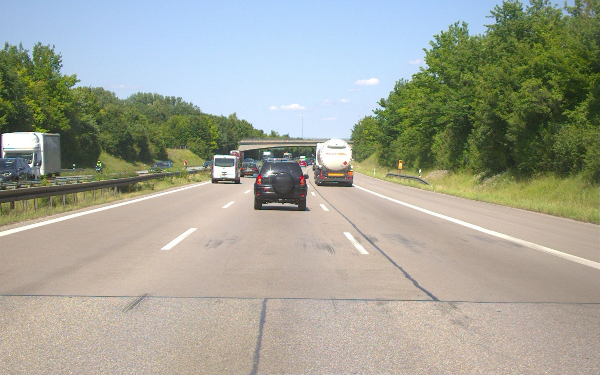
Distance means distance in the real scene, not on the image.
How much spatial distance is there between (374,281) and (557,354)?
5.27 metres

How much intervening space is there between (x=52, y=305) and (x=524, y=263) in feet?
28.3

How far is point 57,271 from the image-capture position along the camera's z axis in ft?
46.7

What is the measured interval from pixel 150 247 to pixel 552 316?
8.90 metres

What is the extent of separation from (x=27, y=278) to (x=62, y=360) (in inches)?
219

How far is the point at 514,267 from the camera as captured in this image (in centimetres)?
1640

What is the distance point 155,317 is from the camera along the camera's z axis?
1020 cm

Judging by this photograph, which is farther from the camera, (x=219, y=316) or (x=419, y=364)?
(x=219, y=316)

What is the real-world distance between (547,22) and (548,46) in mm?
5528

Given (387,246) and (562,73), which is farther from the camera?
(562,73)

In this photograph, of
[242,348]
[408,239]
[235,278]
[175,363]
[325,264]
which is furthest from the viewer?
[408,239]

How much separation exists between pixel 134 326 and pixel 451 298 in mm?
3959

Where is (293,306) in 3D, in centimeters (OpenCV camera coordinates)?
(-4, 126, 1106)

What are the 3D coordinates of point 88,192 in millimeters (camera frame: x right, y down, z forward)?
(-7514, 305, 38471)

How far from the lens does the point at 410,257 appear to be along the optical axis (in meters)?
17.7

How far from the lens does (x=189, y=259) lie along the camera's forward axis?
53.9ft

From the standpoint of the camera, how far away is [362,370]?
7752 millimetres

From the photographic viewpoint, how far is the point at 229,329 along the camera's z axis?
31.3ft

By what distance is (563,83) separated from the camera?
5396cm

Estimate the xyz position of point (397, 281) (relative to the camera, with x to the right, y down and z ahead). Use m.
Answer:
(1.29, 1.25, 13.80)

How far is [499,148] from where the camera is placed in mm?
71673

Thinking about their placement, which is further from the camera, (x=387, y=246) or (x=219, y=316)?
(x=387, y=246)

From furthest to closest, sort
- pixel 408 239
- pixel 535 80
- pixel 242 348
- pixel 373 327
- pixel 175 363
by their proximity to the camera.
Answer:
pixel 535 80 > pixel 408 239 > pixel 373 327 > pixel 242 348 > pixel 175 363
